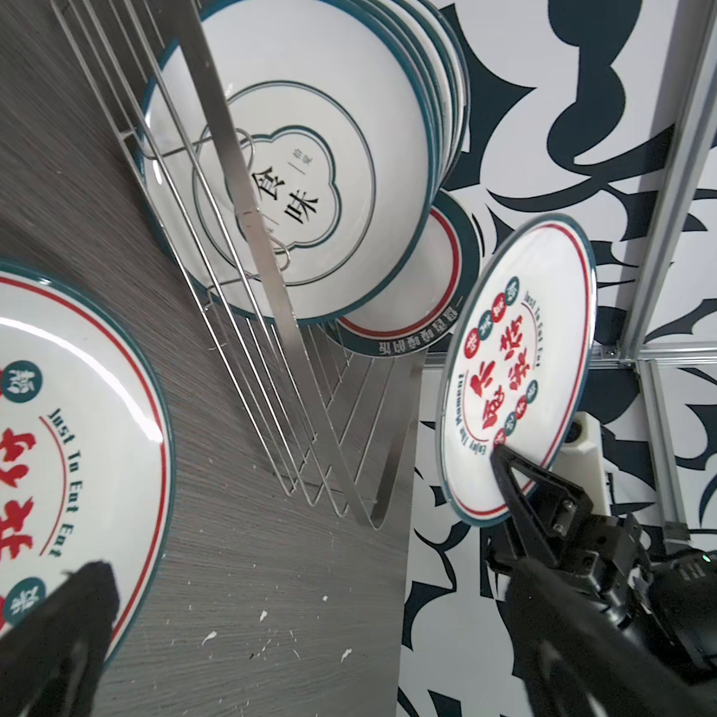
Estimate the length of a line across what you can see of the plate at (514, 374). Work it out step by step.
Actual span: about 19.9 cm
Opposite edges: (479, 524), (552, 215)
Span in pixels = sqrt((552 - 479)^2 + (524 - 215)^2) = 318 px
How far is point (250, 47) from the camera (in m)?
0.219
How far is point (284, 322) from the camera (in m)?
0.232
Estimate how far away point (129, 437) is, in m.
0.232
